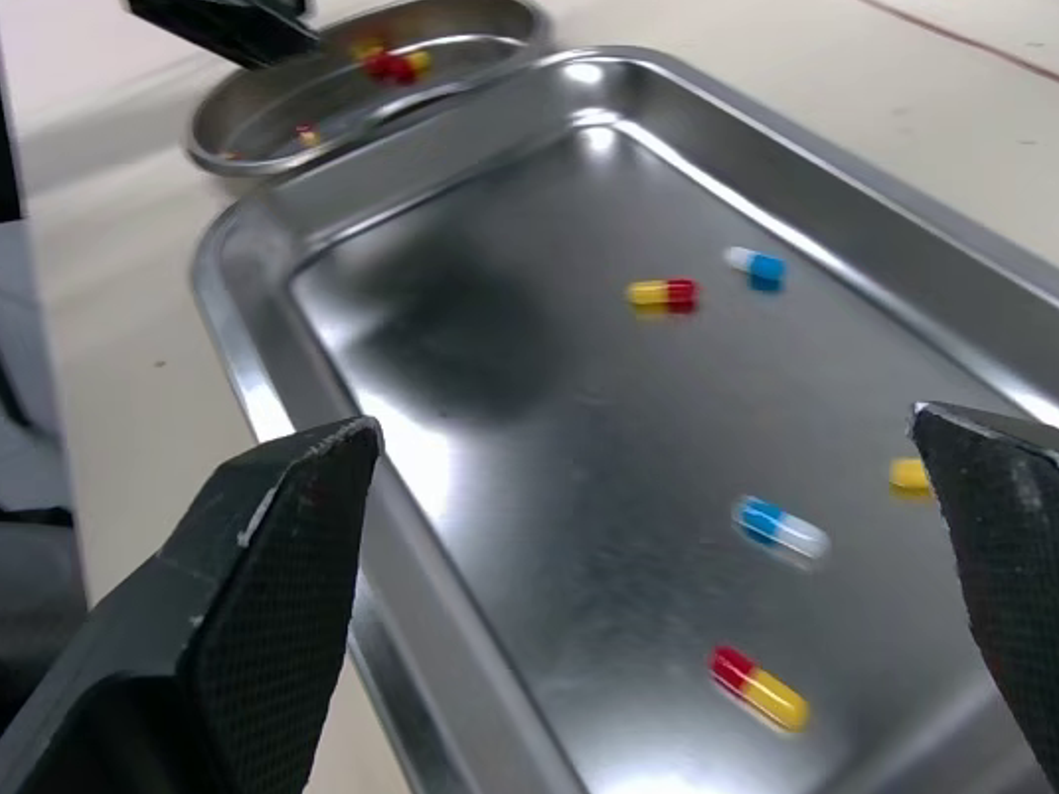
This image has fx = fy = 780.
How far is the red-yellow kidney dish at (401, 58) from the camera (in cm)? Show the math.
Physical size: about 17.7 cm
Edges: (192, 156), (527, 0)
Apparent size = sqrt((527 - 192)^2 + (156 - 0)^2) = 370 px
Distance = focal length * physical size / apparent size = 780 * 17.7 / 370 = 37.3 cm
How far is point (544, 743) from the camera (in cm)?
17.1
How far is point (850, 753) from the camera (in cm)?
16.2
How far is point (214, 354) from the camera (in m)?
0.277
